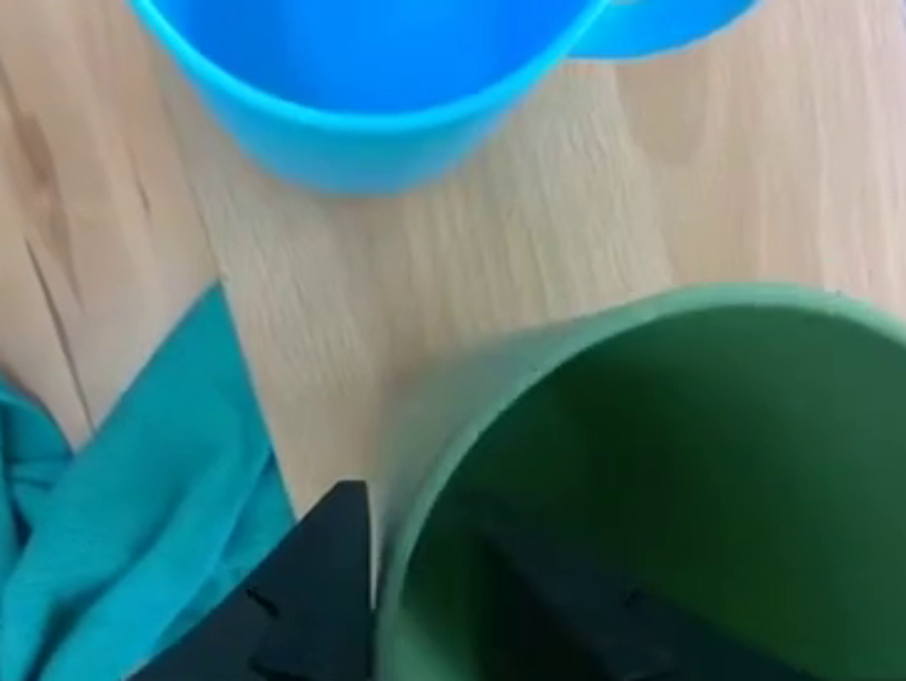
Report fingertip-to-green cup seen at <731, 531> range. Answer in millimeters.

Approx. 75 millimeters

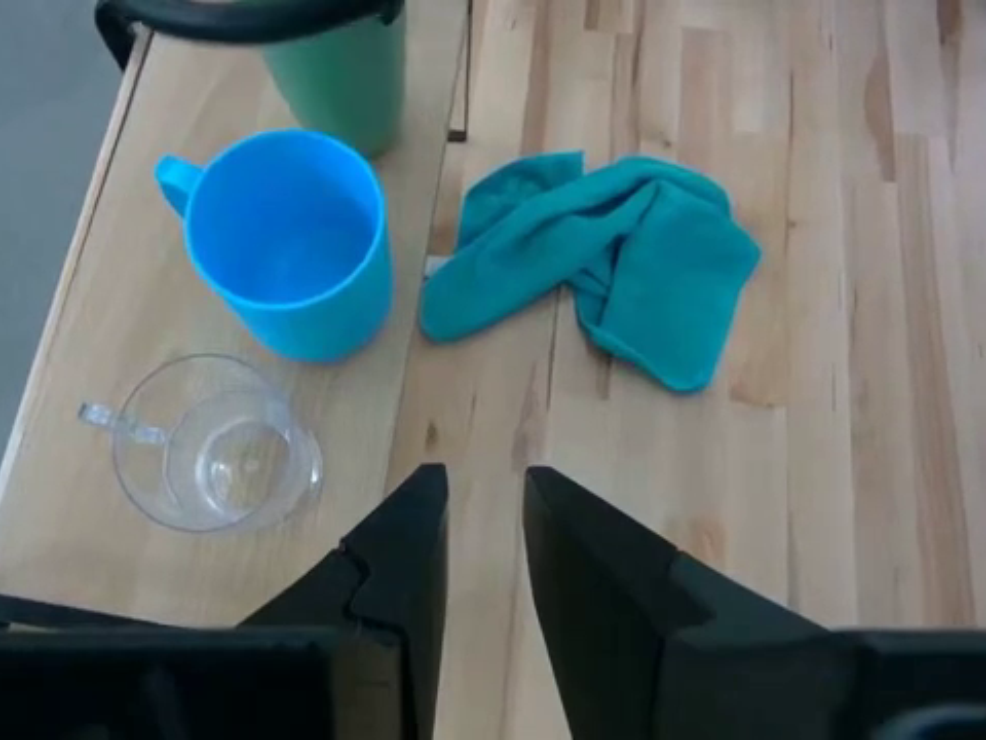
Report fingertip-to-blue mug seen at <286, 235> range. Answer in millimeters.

Approx. 268 millimeters

